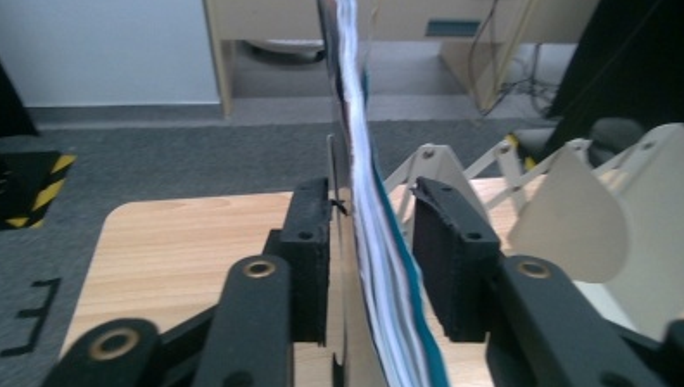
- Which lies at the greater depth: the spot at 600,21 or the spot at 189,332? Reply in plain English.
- Between the spot at 600,21 and the spot at 189,332, the greater distance from the camera belongs to the spot at 600,21.
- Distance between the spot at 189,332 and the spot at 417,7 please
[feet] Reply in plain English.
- Between the spot at 189,332 and the spot at 417,7, the distance is 5.1 feet.
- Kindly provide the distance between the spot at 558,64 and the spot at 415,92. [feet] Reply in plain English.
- From the spot at 558,64 to the spot at 415,92 it is 2.7 feet.
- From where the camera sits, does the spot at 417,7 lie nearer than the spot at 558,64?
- yep
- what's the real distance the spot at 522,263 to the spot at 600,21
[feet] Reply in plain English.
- From the spot at 522,263 to the spot at 600,21 it is 5.2 feet.
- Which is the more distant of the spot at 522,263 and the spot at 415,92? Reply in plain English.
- Checking the spot at 522,263 against the spot at 415,92, the farther from the camera turns out to be the spot at 415,92.
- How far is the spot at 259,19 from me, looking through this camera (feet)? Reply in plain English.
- Seen from the camera, the spot at 259,19 lies at a depth of 4.4 feet.
